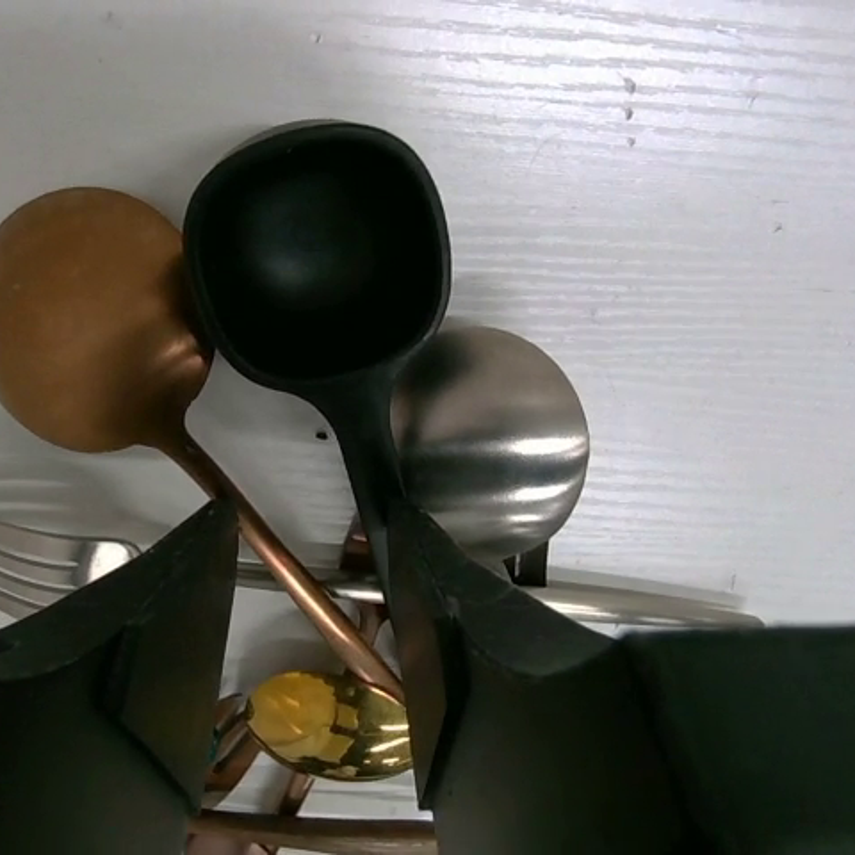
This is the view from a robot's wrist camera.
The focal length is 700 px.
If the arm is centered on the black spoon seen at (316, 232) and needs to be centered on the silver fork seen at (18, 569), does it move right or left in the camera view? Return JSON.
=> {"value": "left"}
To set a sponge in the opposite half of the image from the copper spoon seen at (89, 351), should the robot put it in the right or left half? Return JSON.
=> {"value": "right"}
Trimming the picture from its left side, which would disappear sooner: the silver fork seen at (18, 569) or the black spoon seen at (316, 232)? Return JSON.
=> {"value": "the silver fork"}
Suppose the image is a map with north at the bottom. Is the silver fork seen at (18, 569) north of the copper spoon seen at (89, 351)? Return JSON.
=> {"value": "yes"}
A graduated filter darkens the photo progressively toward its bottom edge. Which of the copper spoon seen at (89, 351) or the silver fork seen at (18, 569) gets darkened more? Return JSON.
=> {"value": "the silver fork"}
